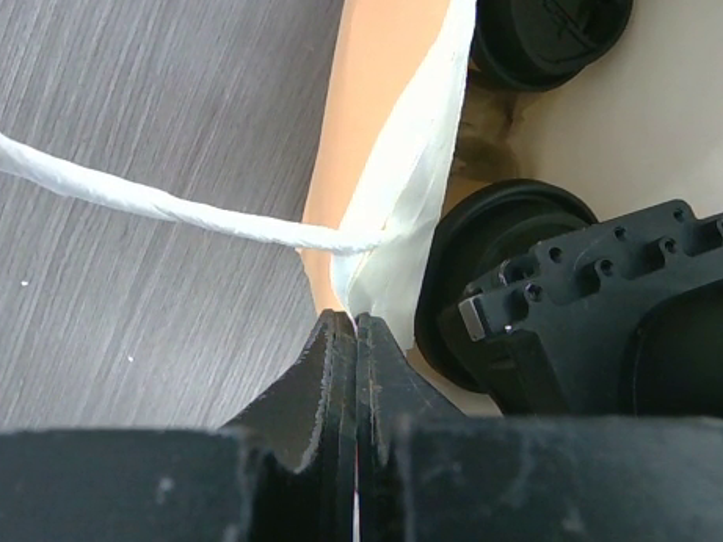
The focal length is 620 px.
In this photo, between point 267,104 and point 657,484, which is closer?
point 657,484

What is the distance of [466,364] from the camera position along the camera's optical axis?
0.680ft

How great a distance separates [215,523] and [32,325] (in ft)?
1.214

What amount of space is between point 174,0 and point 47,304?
18.5 cm

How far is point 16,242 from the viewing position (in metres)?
0.341

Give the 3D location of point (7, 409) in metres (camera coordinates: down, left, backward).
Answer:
(0.081, 0.208, -0.363)

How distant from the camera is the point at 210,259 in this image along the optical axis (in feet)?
1.202

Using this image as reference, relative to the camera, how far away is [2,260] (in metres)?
0.342

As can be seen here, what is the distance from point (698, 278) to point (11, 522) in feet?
0.481

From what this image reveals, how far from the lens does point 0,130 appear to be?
0.325 metres

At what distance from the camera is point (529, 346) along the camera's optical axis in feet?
0.431

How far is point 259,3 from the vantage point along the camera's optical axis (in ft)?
1.104

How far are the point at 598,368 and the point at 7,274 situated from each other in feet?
1.080

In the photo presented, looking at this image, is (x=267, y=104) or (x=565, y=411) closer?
(x=565, y=411)

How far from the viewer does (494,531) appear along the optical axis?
0.031 m

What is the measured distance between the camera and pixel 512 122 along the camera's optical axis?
14.23 inches

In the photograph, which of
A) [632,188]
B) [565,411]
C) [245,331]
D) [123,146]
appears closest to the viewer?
[565,411]

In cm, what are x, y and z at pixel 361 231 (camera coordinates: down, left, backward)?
(-0.9, 0.0, -14.3)

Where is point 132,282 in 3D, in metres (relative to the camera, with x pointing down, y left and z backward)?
(0.007, 0.133, -0.360)

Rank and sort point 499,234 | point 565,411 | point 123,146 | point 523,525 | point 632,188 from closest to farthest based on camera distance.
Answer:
point 523,525, point 565,411, point 499,234, point 632,188, point 123,146

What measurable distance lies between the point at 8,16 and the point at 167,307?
0.177 metres

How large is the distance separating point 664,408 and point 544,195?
13.5 centimetres

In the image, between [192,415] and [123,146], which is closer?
[123,146]
